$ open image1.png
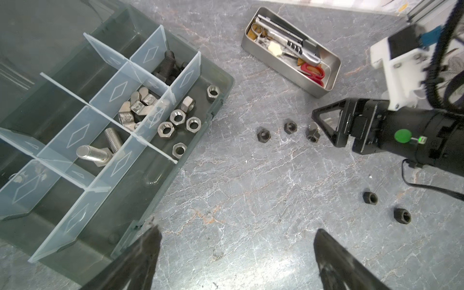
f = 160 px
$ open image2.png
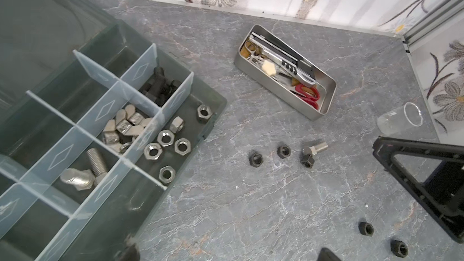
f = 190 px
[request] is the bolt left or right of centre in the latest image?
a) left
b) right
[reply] b) right
